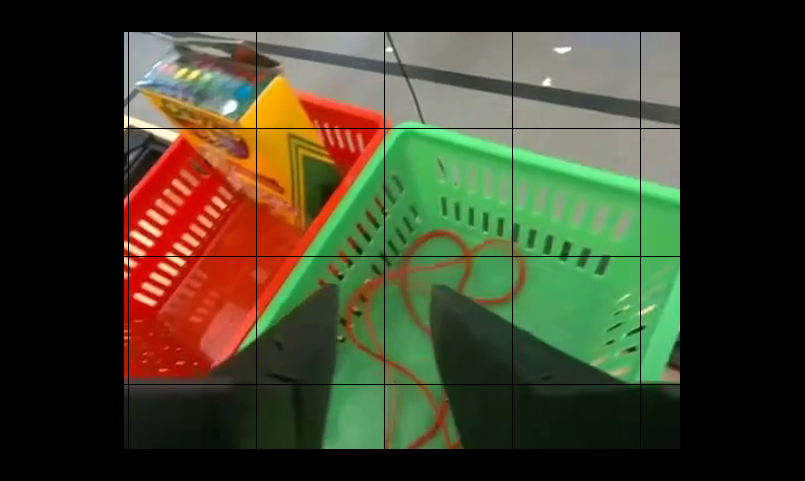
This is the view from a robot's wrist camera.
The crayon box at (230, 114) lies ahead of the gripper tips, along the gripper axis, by 5 centimetres.
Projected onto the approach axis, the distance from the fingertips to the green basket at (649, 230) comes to 2 centimetres.
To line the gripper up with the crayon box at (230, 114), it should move 5 centimetres left and 5 centimetres up.
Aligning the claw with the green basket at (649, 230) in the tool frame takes 9 centimetres right and 1 centimetre up.
